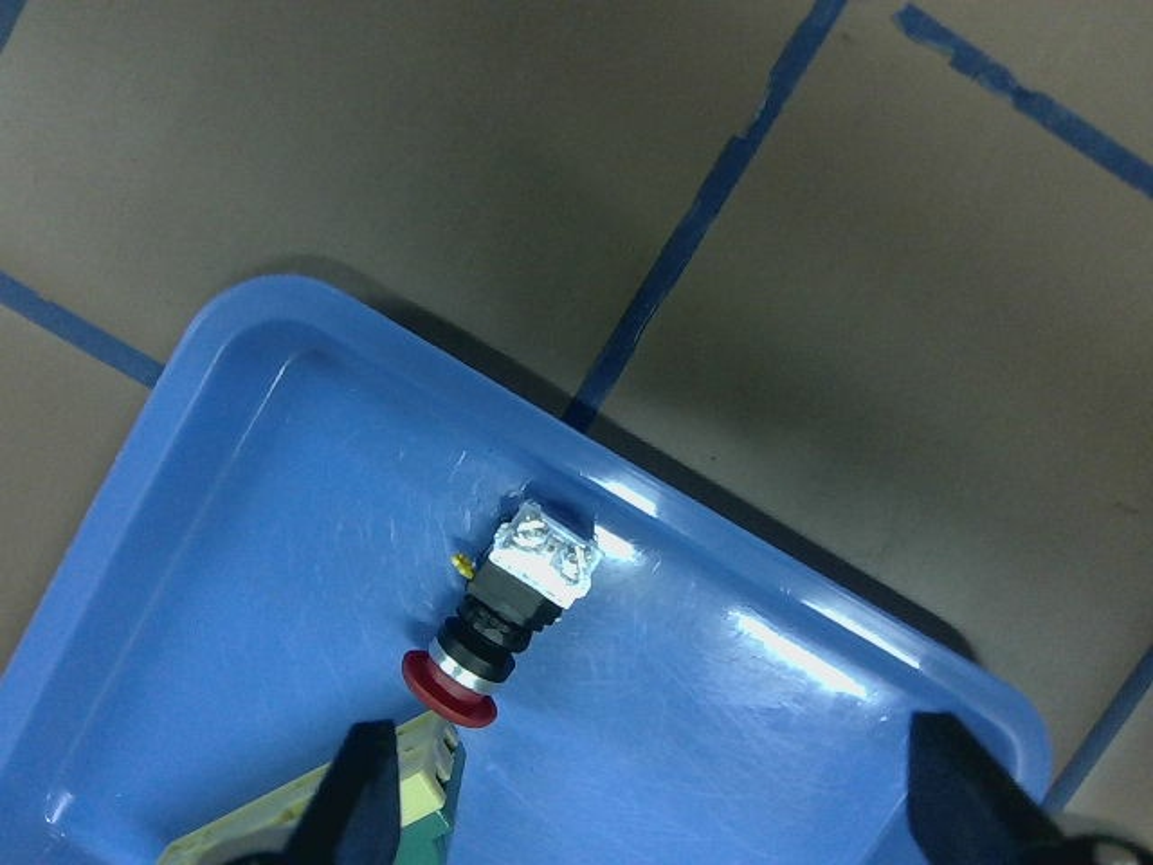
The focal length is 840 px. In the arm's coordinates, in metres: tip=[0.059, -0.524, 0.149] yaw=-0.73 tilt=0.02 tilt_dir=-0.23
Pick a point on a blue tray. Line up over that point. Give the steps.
Blue tray: at (714, 707)
Where the gripper would land: (610, 552)
Error right in the image ≈ 0.038 m
Error up in the image ≈ -0.062 m
Image right, in the arm's axes = (cos(yaw), sin(yaw)) = (cos(-0.73), sin(-0.73)) = (0.745, -0.667)
Image up, in the arm's axes = (-sin(yaw), cos(yaw)) = (0.667, 0.745)
Move = error right × image right + error up × image up = 0.038 × (0.745, -0.667) + (-0.062) × (0.667, 0.745) = (-0.013, -0.072) m
Goal = tip + move = (0.059, -0.524) + (-0.013, -0.072) = (0.046, -0.596) m
Distance to move = √((-0.013)² + (-0.072)²) = 0.073 m
Lined up before moving (within 0.02 m)? 0.073 ≥ 0.02, so no
